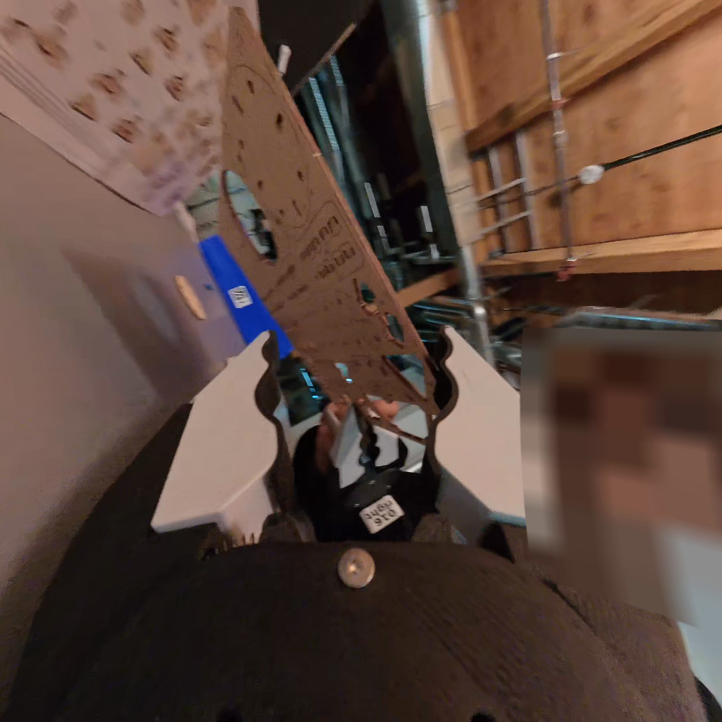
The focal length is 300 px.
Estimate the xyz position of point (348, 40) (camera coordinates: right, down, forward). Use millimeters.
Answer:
(-158, -4150, 3926)

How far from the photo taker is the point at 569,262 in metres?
2.214

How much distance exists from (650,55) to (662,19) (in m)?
0.436

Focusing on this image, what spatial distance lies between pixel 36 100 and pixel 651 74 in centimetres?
305.3

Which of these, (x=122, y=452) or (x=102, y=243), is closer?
(x=122, y=452)

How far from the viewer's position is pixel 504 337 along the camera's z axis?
3270 mm

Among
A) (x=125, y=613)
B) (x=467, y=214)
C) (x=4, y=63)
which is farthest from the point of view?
(x=467, y=214)

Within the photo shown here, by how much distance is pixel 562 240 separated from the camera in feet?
9.249

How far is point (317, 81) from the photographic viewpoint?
4.594 metres

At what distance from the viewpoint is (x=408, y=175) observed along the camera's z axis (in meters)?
4.064

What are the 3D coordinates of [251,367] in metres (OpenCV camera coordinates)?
(-0.038, 0.002, 0.105)

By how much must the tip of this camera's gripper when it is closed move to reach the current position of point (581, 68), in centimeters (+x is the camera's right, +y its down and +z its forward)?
(134.5, -176.5, 169.1)

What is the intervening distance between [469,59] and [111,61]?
3963mm

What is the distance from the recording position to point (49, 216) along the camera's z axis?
149 mm

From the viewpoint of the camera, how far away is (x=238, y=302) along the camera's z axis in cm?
63.5

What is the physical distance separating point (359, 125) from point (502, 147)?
2464 mm

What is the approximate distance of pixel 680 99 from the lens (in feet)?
5.895

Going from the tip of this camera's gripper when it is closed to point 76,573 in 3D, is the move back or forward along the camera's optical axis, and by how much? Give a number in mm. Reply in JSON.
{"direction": "back", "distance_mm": 100}

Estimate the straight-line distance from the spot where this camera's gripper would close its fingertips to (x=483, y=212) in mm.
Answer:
3896

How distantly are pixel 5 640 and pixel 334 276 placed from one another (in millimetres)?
142

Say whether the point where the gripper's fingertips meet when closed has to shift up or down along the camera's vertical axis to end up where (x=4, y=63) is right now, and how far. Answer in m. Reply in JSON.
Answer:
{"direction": "up", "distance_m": 0.120}

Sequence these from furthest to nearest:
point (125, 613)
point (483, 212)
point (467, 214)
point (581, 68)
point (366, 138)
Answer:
point (366, 138)
point (483, 212)
point (467, 214)
point (581, 68)
point (125, 613)

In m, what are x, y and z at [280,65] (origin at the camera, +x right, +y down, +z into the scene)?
(-0.093, -0.342, 0.350)

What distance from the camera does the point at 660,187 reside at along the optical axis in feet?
6.733

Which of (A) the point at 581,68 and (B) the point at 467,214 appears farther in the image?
(B) the point at 467,214

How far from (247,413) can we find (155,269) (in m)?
0.263

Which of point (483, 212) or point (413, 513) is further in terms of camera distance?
point (483, 212)
